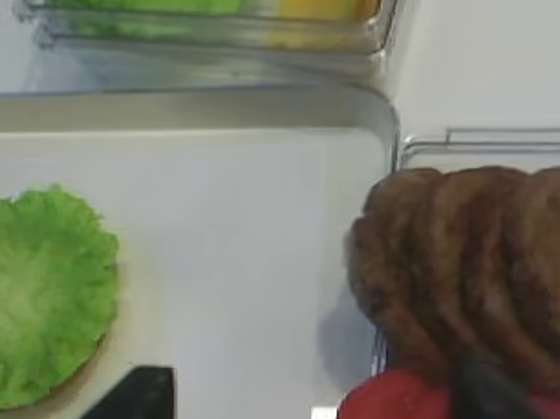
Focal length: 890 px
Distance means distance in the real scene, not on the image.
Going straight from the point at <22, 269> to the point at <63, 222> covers 30mm.
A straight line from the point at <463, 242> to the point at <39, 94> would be 262mm long.
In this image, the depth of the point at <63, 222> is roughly 453mm.
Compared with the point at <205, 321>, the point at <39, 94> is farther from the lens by 68mm.
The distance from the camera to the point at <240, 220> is 451mm.
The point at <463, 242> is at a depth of 351mm.
